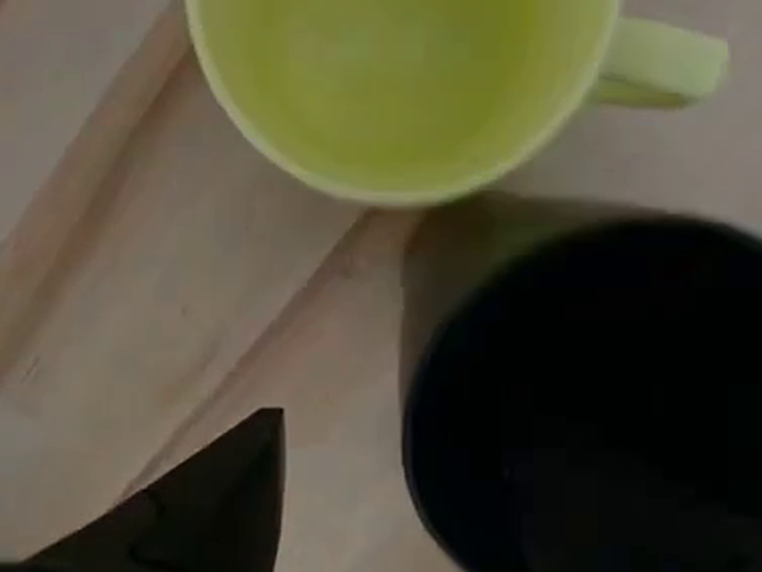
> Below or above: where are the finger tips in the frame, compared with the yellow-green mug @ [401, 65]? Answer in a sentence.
The finger tips appear below the yellow-green mug @ [401, 65] in the frame.
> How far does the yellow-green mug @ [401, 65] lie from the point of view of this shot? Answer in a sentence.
The yellow-green mug appears at a camera distance of 20.9cm.
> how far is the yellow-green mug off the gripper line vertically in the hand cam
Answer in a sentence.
Relative to where the jaws point in the wrist view, the yellow-green mug is 6.5cm up.
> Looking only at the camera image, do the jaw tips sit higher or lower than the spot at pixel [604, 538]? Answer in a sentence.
The jaw tips are higher in the camera image.
